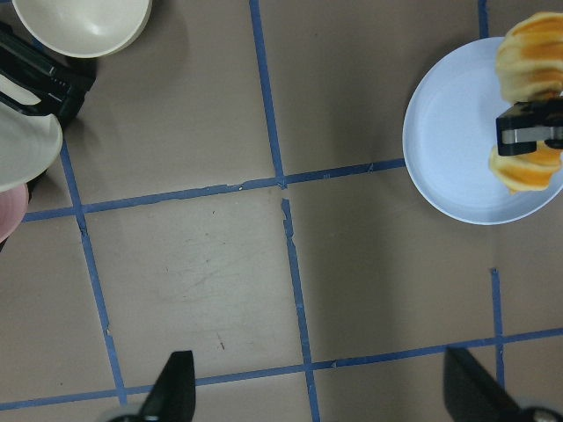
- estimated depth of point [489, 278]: 49.8 cm
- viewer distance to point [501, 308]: 50.5 cm
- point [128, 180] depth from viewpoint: 47.5 cm
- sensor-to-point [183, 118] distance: 46.3 cm
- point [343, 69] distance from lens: 45.3 cm
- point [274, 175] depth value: 47.4 cm
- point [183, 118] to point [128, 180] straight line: 9.8 cm
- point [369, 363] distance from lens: 51.9 cm
